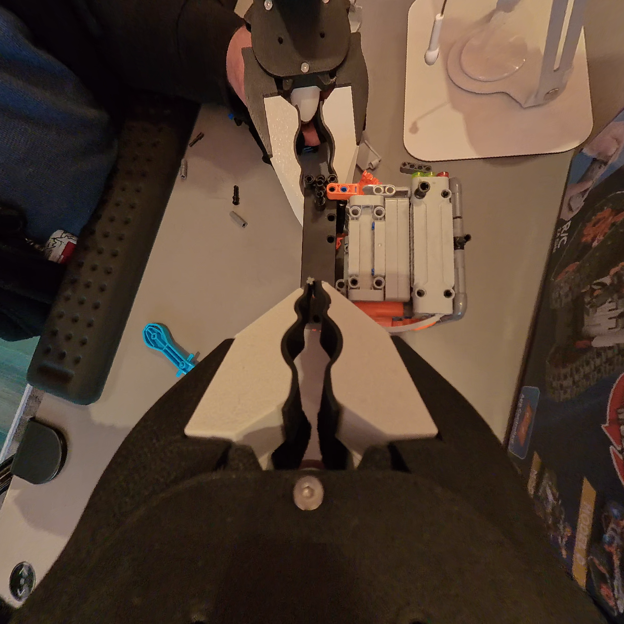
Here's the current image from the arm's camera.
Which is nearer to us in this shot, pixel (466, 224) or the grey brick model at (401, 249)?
grey brick model at (401, 249)
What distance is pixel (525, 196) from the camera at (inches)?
10
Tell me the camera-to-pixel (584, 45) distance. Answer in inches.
10
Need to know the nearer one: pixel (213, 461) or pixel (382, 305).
pixel (213, 461)
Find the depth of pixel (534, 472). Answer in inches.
7
